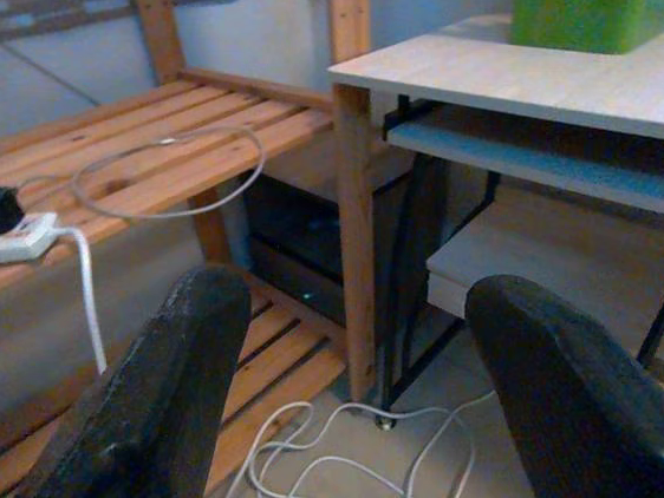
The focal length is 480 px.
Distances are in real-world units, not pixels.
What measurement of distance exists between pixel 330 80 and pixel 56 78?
508mm

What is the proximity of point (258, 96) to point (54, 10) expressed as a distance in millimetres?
346

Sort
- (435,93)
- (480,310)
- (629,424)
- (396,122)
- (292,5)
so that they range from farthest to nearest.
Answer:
1. (292,5)
2. (396,122)
3. (435,93)
4. (480,310)
5. (629,424)

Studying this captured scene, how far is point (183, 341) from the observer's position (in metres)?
0.068

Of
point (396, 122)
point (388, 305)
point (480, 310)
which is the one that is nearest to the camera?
point (480, 310)

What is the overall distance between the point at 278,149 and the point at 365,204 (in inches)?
7.13

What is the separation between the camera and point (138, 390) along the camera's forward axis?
0.200 ft

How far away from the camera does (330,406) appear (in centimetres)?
98.7

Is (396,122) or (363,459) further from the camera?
(363,459)

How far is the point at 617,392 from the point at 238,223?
1.101 metres

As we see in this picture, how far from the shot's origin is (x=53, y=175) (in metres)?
0.565

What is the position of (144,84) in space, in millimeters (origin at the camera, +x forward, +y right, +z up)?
(879, -345, 304)

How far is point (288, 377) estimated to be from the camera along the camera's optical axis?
899 millimetres

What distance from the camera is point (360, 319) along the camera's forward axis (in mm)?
829

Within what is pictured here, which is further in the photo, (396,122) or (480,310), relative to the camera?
(396,122)

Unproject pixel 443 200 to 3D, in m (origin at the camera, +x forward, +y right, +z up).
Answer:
(0.880, 0.202, 0.089)

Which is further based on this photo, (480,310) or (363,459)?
(363,459)

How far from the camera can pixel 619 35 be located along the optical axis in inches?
20.45

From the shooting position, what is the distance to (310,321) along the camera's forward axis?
994mm

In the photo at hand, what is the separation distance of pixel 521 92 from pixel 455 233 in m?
0.433

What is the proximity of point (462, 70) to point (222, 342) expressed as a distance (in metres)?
0.506

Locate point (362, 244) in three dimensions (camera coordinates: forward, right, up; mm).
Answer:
(747, 46, 6)

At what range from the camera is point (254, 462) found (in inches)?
34.62
